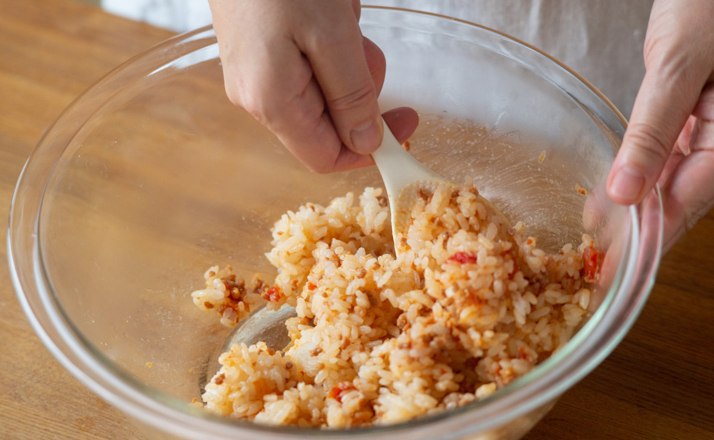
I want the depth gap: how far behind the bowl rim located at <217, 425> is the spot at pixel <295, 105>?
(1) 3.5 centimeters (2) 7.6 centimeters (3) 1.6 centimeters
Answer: 2
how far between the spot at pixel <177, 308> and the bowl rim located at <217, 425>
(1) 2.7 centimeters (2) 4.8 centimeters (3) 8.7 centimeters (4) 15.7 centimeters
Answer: 4
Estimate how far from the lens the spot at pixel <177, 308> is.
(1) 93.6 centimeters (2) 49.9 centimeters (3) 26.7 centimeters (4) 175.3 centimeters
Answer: 2
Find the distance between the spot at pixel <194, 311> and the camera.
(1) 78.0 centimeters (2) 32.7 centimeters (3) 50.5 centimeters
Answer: 3
